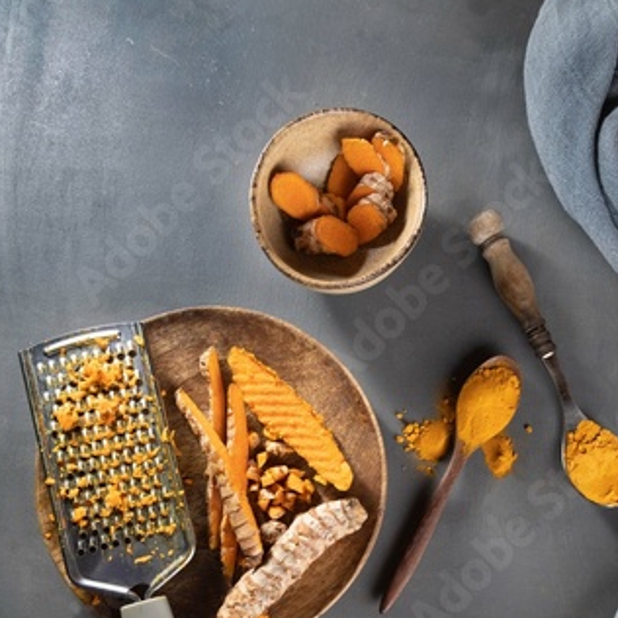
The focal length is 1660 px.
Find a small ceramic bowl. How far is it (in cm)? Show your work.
Position in the image: (313, 165)
Edges: (304, 116), (364, 288)
Span in the image = √((364 − 304)² + (288 − 116)²) = 182 px
Real span ≈ 9.2 cm
Depth = focal length × real span ÷ span in the image = 1660 × 9.2 ÷ 182 = 83.9 cm
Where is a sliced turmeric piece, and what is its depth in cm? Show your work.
Position in the image: (220, 429)
Edges: (214, 347), (216, 548)
Span in the image = √((216 − 214)² + (548 − 347)²) = 201 px
Real span ≈ 10.1 cm
Depth = focal length × real span ÷ span in the image = 1660 × 10.1 ÷ 201 = 83.4 cm
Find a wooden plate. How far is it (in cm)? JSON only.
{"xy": [337, 413], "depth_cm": 84.4}
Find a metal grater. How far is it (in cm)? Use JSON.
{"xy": [130, 542], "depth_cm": 80.8}
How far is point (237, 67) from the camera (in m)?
0.878
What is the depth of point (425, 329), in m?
0.870
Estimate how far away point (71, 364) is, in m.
0.816
